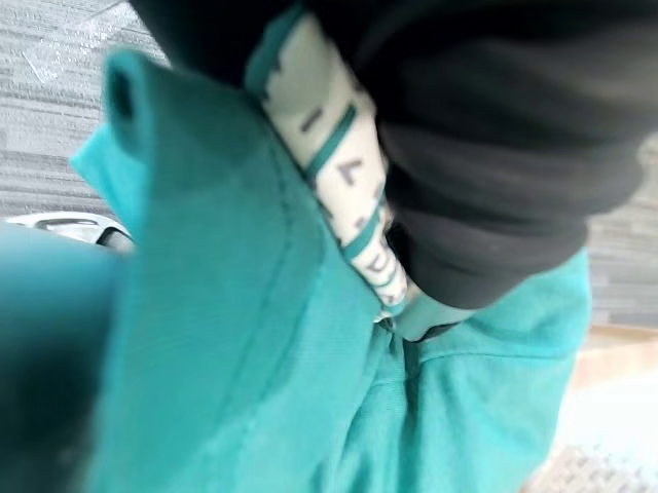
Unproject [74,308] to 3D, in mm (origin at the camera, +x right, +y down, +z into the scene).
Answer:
(-65, 13, 77)

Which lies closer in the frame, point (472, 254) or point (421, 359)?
point (472, 254)

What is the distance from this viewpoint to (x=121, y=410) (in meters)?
0.049

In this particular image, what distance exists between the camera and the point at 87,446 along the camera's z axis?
62 millimetres

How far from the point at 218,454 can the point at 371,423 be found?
0.053 metres

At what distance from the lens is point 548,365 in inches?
4.41

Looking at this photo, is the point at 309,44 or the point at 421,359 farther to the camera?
the point at 421,359

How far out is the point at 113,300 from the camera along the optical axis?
0.079 m

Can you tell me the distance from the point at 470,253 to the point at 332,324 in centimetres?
3.8

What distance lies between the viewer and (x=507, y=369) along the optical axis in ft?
0.363

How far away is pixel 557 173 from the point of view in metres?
0.060

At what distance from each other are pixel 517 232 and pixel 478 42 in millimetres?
41

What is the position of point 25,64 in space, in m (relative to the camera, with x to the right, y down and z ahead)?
(-0.608, -0.374, 0.592)

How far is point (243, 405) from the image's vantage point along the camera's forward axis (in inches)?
2.59

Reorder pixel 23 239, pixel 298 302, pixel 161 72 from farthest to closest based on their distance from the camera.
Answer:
pixel 23 239
pixel 298 302
pixel 161 72

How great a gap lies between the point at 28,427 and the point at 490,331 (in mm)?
126

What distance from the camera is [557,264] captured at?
0.080 m

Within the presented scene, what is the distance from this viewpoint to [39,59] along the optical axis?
602 mm

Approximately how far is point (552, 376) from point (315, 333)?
95 mm

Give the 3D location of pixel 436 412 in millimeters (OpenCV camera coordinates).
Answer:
(33, 53, 106)

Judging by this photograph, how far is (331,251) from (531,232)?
4.6 cm

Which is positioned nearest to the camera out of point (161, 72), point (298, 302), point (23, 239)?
point (161, 72)

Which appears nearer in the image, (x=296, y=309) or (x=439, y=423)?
(x=296, y=309)
